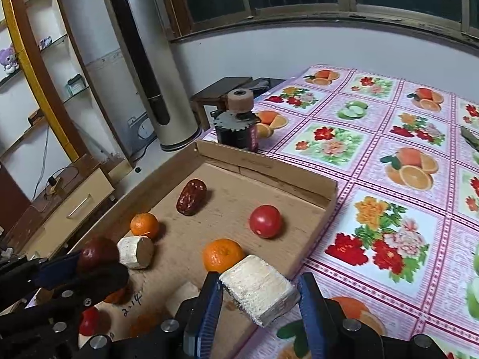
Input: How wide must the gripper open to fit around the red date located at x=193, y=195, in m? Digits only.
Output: 0.028
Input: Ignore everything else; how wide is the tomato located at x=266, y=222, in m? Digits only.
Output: 0.031
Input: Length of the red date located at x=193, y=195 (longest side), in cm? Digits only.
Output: 4.3
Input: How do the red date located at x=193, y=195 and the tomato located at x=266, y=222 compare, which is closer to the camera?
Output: tomato
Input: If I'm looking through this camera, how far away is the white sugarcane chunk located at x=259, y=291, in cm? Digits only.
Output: 10.2
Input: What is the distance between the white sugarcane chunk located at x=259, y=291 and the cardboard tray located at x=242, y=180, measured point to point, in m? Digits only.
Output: 0.213
